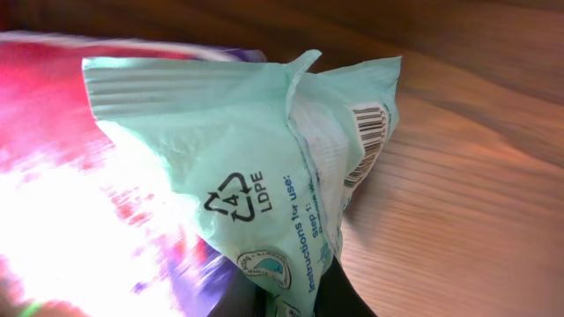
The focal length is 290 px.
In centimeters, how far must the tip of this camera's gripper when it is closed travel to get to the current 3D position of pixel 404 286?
10.3

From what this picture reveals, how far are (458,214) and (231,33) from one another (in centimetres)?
12.5

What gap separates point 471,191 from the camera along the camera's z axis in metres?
0.12

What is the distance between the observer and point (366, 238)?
14.8 cm

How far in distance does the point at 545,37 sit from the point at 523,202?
6.6cm

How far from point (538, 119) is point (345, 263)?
4.35 inches

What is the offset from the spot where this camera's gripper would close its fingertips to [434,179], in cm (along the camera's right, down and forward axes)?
(6.6, -2.5, 2.7)

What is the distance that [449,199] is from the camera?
0.12 m

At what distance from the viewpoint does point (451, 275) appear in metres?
0.15

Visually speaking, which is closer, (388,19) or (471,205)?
(388,19)

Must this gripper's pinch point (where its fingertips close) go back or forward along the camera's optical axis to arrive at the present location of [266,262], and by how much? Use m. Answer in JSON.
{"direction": "back", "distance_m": 0.031}

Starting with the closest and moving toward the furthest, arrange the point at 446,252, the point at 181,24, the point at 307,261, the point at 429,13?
the point at 307,261 < the point at 429,13 < the point at 181,24 < the point at 446,252

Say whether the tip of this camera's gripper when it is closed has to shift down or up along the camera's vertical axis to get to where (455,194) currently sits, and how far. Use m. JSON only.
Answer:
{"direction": "up", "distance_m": 0.019}

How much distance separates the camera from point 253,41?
0.11 m

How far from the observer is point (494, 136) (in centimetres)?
10.7

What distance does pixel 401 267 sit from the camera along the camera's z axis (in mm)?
153

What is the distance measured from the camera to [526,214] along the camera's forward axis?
0.12 meters

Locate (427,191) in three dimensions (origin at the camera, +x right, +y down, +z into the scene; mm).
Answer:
(65, 15, 126)

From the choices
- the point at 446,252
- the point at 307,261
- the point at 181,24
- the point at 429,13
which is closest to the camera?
the point at 307,261

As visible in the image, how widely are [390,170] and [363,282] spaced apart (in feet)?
0.26

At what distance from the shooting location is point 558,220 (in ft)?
0.39

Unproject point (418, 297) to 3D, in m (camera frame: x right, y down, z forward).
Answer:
(0.079, 0.080, 0.162)

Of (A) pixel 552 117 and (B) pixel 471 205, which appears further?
(B) pixel 471 205

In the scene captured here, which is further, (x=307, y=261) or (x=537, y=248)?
(x=537, y=248)

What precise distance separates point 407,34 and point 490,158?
6.0 centimetres

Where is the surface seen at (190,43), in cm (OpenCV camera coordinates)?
(-3.6, -4.6, 11.6)

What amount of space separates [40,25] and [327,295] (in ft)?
0.54
